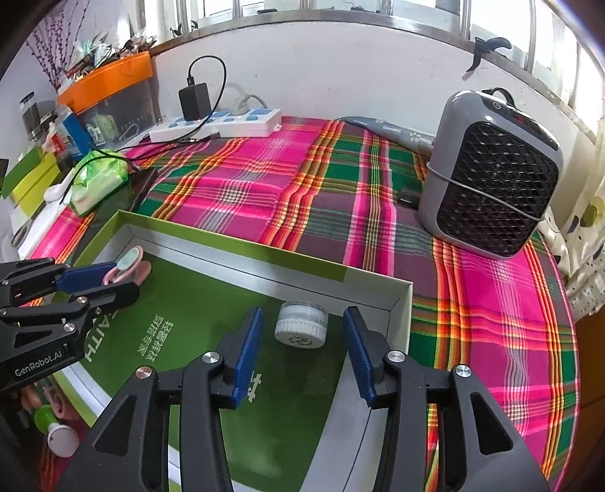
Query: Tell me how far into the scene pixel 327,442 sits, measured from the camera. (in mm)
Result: 92 mm.
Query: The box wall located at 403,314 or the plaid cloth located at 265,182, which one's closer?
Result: The box wall.
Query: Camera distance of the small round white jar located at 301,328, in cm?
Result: 11.3 cm.
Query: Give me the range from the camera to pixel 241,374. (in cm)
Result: 7.4 cm.
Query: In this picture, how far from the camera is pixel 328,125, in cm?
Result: 34.5 cm.
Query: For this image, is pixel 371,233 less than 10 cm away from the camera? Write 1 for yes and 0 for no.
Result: 0
